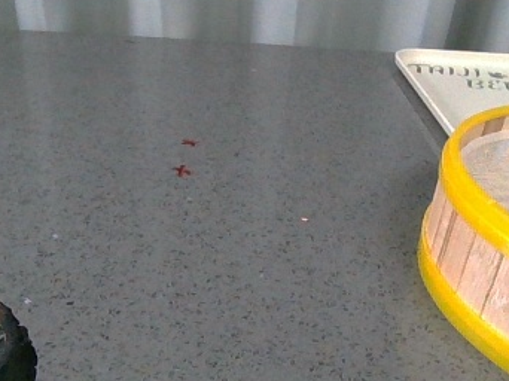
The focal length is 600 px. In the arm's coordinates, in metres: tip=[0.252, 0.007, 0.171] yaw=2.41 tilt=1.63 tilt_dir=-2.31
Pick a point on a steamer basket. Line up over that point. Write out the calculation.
Steamer basket: at (496, 274)
Where the gripper would land: below the image
Gap right in the image: about 0.112 m
Gap up in the image: about 0.138 m
Image right, in the arm's axes = (cos(yaw), sin(yaw)) = (cos(2.41), sin(2.41)) = (-0.744, 0.668)
Image up, in the arm's axes = (-sin(yaw), cos(yaw)) = (-0.668, -0.744)
Move = gap right * image right + gap up * image up = 0.112 * (-0.744, 0.668) + 0.138 * (-0.668, -0.744) = (-0.176, -0.028) m
New position = tip + move = (0.252, 0.007) + (-0.176, -0.028) = (0.076, -0.021) m
Distance to move = sqrt((-0.176)^2 + (-0.028)^2) = 0.178 m
Lined up already (within 0.02 m)? 0.178 >= 0.02, so no
